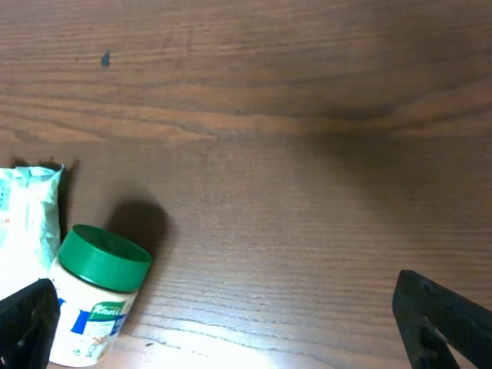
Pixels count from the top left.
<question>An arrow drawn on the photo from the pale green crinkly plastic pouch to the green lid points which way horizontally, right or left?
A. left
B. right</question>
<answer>B</answer>
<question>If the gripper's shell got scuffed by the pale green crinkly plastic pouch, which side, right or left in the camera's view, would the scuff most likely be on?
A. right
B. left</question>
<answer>B</answer>
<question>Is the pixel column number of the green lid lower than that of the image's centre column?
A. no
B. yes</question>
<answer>B</answer>
